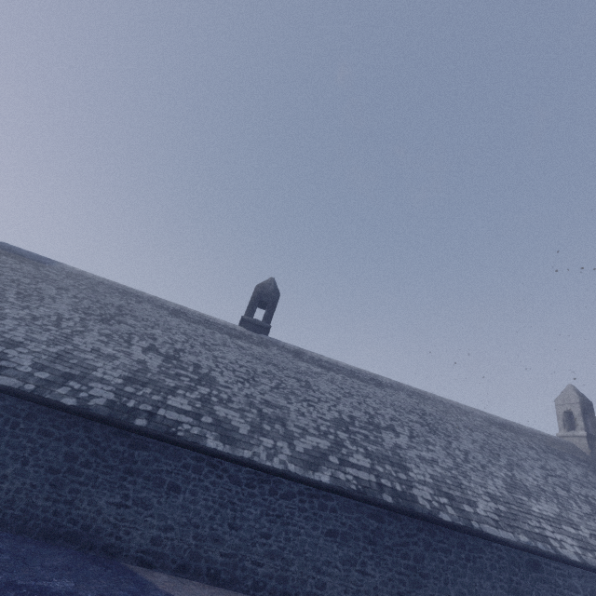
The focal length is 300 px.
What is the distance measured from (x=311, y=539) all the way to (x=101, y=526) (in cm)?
555

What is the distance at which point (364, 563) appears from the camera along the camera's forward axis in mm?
8586

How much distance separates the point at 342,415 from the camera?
12.9m

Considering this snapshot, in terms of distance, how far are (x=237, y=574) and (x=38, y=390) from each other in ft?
24.2

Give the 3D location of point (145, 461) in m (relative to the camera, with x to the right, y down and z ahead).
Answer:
(-4.26, 4.57, 8.33)

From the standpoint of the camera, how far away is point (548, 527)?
36.0ft

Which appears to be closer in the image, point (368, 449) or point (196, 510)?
point (196, 510)

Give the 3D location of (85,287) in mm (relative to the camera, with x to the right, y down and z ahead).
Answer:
(-10750, -541, 15055)

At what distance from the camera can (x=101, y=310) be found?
13.5m

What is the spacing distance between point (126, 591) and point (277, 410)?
6.33 meters

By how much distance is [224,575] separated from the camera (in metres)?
7.74

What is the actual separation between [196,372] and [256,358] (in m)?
3.71

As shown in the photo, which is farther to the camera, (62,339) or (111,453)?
(62,339)

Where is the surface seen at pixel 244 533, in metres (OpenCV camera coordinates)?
(-1.47, 6.47, 8.20)

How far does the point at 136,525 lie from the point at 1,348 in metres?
6.81

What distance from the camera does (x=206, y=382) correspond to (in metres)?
11.5

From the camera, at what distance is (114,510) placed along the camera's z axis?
7727mm

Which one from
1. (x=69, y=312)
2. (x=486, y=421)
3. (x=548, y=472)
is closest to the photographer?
(x=69, y=312)

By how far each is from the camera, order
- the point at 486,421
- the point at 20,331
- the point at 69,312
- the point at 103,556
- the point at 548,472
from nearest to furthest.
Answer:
1. the point at 103,556
2. the point at 20,331
3. the point at 69,312
4. the point at 548,472
5. the point at 486,421

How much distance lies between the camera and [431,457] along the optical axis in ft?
40.3

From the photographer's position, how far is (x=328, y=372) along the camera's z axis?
16.7m

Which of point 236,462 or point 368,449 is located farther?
point 368,449

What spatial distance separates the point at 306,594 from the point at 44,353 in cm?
1066
